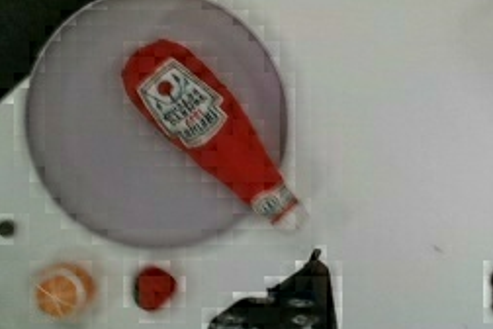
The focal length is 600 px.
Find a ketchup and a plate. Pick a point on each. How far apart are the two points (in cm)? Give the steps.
Ketchup: at (210, 134), depth ≈ 52.9 cm
Plate: at (89, 173), depth ≈ 56.4 cm
Difference across the image ≈ 12.3 cm
Depth difference = 56.4 − 52.9 = 3.5 cm
Distance = √(difference across the image² + depth difference²) = √(12.3² + 3.5²) = 12.8 cm
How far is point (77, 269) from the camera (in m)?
0.568
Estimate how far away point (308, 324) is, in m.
0.120
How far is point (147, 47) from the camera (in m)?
0.550
